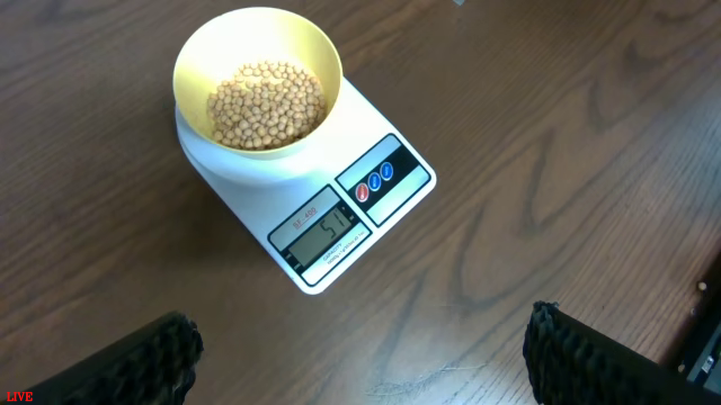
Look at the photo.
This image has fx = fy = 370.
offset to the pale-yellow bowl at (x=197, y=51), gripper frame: 0.123 m left; 0.055 m up; 0.219 m forward
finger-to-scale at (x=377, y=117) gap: 0.259 m
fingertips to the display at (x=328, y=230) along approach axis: 0.190 m
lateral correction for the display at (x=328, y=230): left
